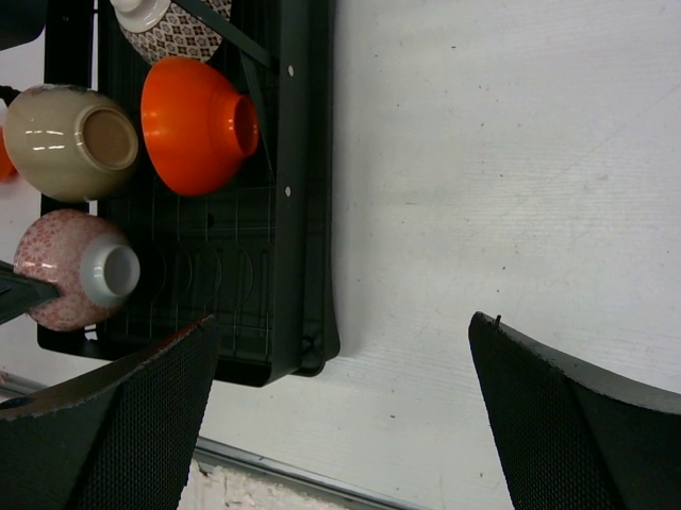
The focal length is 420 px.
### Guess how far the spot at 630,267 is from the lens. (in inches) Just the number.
11.9

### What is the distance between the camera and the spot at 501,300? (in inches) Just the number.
13.3

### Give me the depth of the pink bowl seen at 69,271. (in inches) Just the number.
13.7

